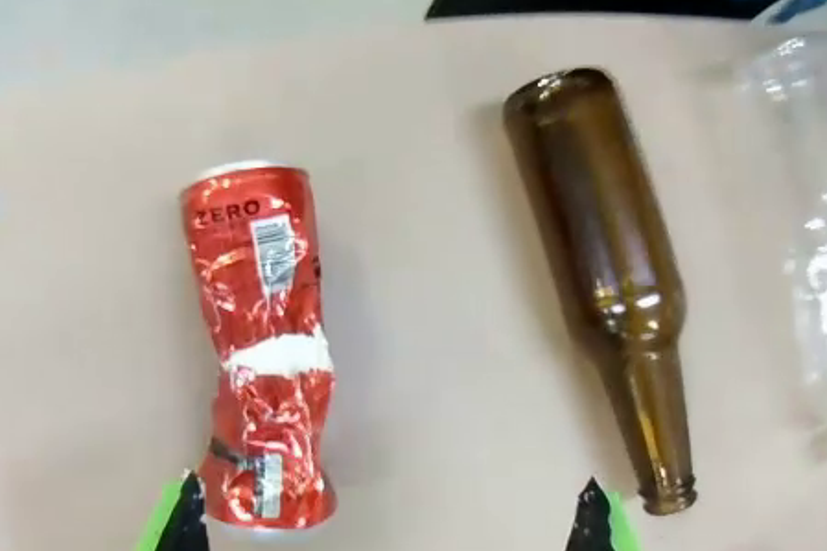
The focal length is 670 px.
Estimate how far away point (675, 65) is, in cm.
31.4
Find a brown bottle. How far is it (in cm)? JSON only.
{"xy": [606, 238], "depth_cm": 25.2}
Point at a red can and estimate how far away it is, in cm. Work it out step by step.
Position in the image: (251, 233)
Opposite edges: (248, 162), (273, 528)
Size in pixels = √((273 − 248)² + (528 − 162)²) = 367 px
True size ≈ 13.1 cm
Depth = focal length × true size ÷ size in pixels = 670 × 13.1 ÷ 367 = 23.9 cm
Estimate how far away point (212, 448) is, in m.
0.239
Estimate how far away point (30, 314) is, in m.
0.272
